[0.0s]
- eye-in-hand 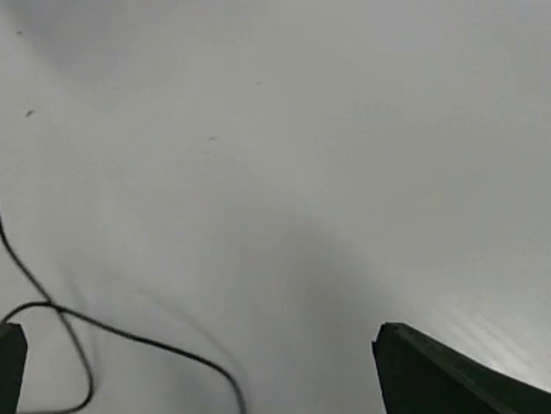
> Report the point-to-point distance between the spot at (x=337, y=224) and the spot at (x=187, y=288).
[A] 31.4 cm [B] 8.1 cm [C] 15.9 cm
B
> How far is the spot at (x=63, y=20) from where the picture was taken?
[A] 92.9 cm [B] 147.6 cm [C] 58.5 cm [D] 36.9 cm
D
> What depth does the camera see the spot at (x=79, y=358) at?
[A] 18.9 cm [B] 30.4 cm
B
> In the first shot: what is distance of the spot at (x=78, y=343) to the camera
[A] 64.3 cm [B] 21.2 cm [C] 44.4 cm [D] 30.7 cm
D
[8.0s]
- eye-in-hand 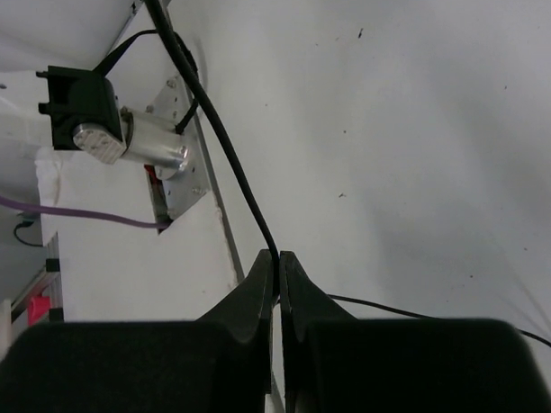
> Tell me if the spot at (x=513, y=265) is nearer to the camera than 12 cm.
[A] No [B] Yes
A
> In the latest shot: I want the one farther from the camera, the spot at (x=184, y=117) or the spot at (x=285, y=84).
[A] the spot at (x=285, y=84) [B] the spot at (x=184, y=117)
B
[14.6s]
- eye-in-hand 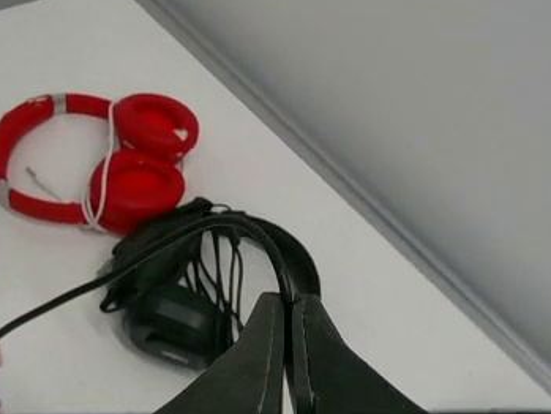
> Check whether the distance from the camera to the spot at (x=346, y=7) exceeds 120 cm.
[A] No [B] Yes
A
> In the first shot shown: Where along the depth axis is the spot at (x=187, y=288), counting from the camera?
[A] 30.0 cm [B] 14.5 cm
A
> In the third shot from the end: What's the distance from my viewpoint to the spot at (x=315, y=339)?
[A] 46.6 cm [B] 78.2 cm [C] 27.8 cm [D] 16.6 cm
C
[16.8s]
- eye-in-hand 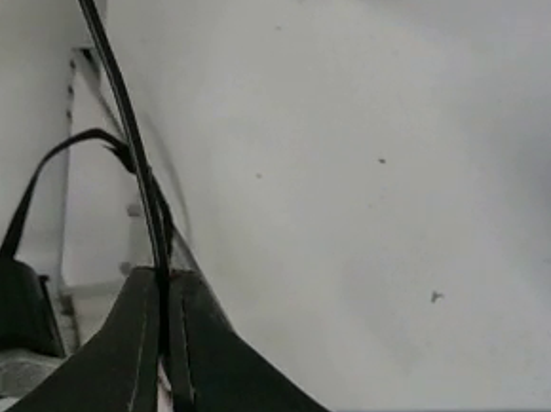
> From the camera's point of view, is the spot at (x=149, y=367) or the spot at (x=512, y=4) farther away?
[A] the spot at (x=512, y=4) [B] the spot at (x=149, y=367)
A
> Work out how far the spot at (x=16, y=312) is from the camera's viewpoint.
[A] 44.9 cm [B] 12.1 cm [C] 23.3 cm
A
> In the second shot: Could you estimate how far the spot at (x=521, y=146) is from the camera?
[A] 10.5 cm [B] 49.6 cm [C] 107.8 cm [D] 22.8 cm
D
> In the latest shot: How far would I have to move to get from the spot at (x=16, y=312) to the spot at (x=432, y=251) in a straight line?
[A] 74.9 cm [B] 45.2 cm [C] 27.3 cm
C
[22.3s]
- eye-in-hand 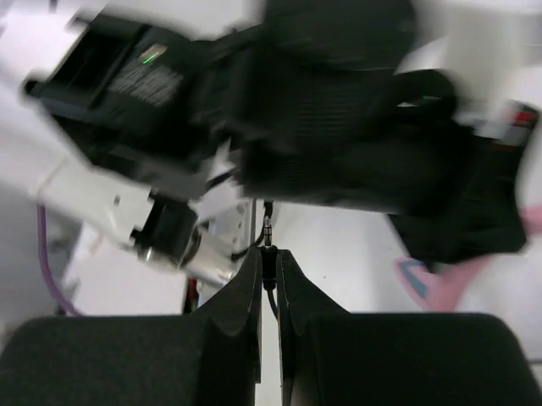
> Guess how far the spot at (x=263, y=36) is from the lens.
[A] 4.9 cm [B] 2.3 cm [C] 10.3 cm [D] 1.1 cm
C
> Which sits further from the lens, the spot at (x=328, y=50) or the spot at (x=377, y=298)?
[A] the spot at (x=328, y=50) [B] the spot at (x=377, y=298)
B
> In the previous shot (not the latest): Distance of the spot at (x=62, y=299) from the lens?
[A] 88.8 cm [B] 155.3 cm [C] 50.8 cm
C
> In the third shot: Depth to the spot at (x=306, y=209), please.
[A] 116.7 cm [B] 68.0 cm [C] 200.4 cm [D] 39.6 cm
B
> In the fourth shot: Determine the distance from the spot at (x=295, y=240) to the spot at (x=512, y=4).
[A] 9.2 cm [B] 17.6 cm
B
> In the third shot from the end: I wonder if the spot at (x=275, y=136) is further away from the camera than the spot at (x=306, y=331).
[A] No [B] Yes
B
